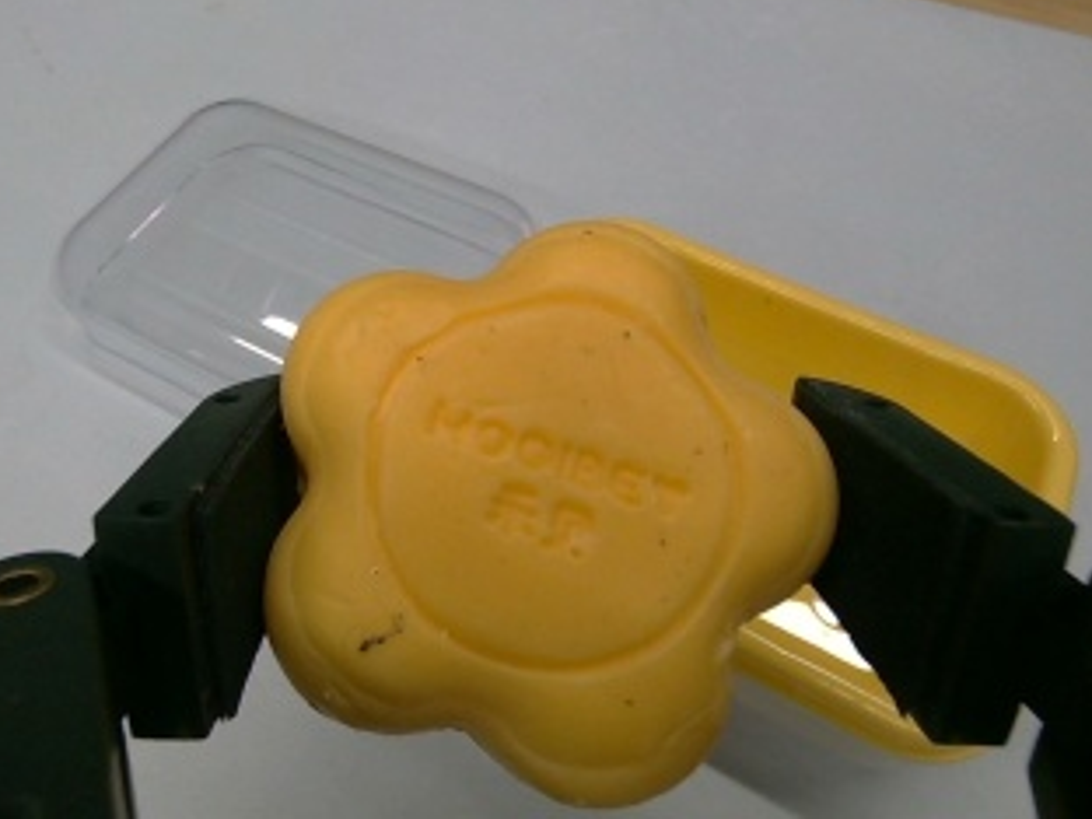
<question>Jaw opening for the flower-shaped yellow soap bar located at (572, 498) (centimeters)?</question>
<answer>Just about 5.5 cm.</answer>
